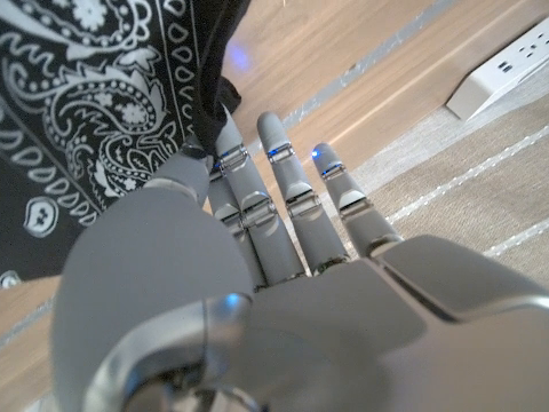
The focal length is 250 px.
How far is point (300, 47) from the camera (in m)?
0.165
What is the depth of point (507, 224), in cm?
37.7
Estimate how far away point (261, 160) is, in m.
0.249
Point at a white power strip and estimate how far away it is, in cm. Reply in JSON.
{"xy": [517, 57], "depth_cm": 37.1}
